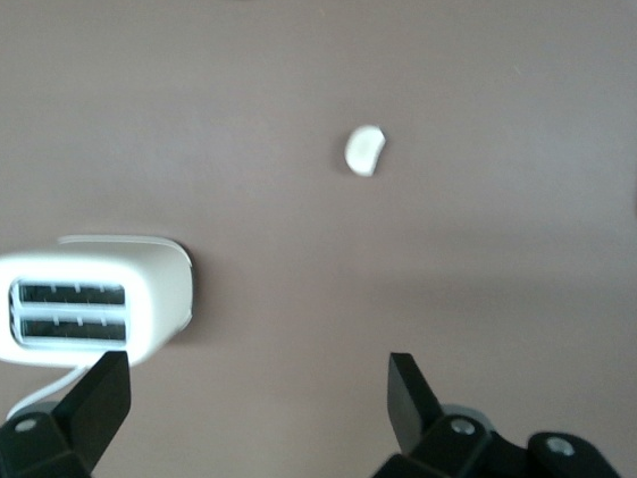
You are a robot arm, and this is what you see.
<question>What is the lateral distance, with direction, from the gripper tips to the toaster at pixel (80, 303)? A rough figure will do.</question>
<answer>Roughly 24 cm to the left for the toaster at pixel (80, 303).</answer>
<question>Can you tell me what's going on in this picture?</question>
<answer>A white two-slot toaster and a small white curved object sit on a plain greyish-brown surface, with black gripper fingers at the bottom edge.</answer>
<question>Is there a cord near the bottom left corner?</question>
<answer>Yes, a white one.</answer>
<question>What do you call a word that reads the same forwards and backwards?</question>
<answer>A palindrome.</answer>
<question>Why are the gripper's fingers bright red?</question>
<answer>They're actually black.</answer>
